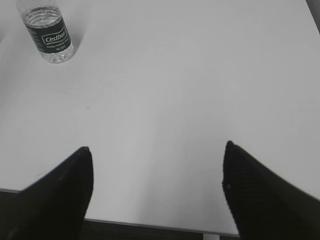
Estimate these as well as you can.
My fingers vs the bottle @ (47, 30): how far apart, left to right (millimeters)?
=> Estimate: 172 millimeters left.
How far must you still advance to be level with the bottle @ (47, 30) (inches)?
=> Estimated 12.6 inches.
